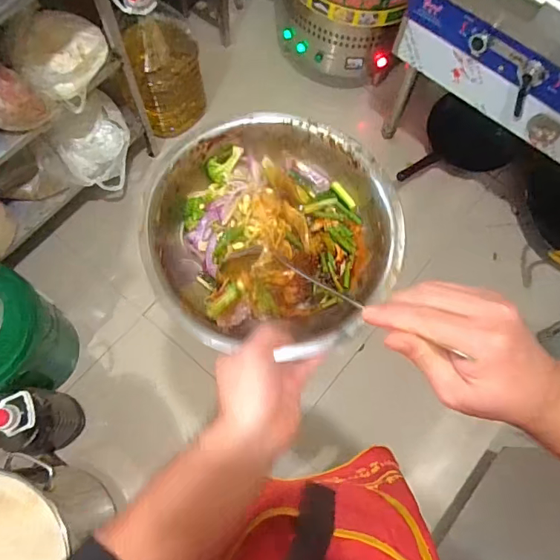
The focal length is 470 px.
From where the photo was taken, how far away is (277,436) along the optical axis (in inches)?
16.05

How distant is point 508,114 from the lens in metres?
1.291

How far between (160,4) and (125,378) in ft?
3.778

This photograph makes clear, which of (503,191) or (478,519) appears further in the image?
(503,191)

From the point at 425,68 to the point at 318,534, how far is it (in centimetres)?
135.3

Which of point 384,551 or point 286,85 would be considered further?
point 286,85

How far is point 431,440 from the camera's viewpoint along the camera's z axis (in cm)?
139.0

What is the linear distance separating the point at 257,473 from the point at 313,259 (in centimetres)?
25.6

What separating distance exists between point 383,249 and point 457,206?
150.3 cm

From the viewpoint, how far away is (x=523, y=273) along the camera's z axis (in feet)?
5.719

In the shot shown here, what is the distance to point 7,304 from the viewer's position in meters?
1.122

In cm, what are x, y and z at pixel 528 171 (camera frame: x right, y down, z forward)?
(90.2, -39.5, 170.7)

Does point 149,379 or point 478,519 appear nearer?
point 478,519

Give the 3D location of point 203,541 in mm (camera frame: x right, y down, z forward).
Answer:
(-56, 194, 348)

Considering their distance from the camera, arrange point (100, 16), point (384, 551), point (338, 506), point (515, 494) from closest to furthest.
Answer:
point (384, 551), point (338, 506), point (515, 494), point (100, 16)

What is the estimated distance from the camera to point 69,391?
1.462 metres

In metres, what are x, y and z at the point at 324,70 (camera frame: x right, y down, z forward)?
(0.175, -0.826, 1.859)

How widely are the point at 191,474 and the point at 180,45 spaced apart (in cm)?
150.3

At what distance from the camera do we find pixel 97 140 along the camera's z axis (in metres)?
1.473

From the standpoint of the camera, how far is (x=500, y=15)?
44.46 inches

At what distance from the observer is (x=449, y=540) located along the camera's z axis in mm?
1192

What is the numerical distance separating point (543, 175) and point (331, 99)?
2.908 ft

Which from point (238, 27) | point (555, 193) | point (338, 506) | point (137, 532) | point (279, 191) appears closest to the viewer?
point (137, 532)
